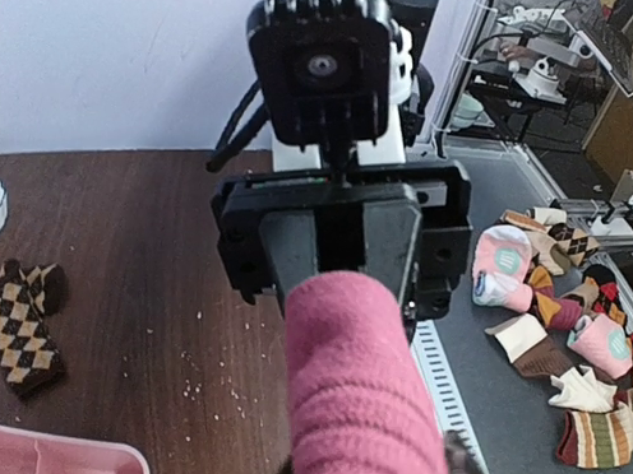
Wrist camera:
To reach the pink sock near (368, 441), does the pink tray near (38, 464) need to go left or right, judging by the image?
(A) left
(B) right
-> B
Camera-relative depth: does the pink sock near (368, 441) move closer or farther to get to the pink tray near (38, 464)?
(A) farther
(B) closer
-> A
As seen in this image, should the gripper go down or up to get clear of the pink sock near (368, 441)?
(A) down
(B) up
-> A
down or up in the image to bring the gripper closer to the pink tray near (38, 464)?
(A) down
(B) up
-> A
